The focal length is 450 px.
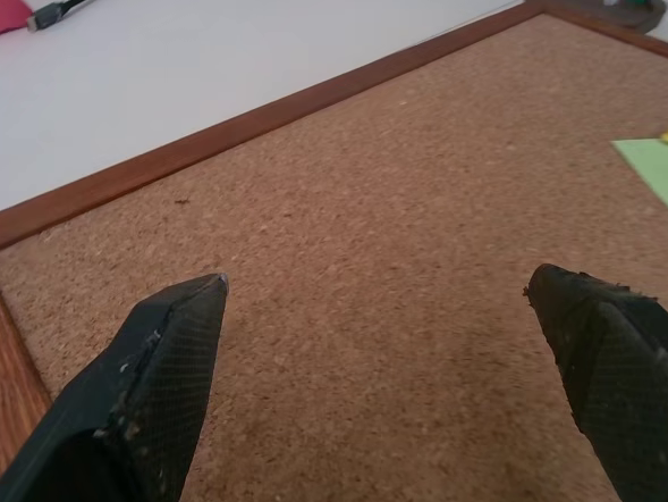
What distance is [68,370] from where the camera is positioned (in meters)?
0.126

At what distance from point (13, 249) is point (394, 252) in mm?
132

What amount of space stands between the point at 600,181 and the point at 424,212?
0.081m

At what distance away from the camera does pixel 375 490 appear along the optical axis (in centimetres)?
10.6

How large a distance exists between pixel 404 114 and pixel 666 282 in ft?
0.428

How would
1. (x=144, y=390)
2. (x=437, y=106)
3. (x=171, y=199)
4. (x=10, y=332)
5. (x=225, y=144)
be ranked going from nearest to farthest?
(x=144, y=390) < (x=10, y=332) < (x=171, y=199) < (x=225, y=144) < (x=437, y=106)

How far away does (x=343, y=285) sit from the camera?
0.146 meters

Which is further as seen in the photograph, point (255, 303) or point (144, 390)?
point (255, 303)

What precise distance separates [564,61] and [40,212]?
0.280 meters

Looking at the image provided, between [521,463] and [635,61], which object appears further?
[635,61]

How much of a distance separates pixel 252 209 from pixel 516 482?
122 millimetres

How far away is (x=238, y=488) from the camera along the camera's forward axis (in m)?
0.106

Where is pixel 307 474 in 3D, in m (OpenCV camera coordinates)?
(-0.006, 0.054, 0.108)

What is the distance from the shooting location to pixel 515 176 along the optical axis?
18.6 cm

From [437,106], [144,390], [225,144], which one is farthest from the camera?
[437,106]

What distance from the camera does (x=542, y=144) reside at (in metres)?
0.202

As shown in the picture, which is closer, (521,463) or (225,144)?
(521,463)

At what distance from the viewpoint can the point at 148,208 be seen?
17.0 centimetres

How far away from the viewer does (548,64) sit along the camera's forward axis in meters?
0.257

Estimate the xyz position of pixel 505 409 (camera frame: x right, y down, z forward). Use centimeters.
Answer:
(4.6, 4.3, 11.9)

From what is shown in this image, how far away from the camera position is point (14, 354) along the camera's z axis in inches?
4.99

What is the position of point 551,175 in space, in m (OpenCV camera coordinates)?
(0.093, -0.032, 0.187)

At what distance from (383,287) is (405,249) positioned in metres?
0.019
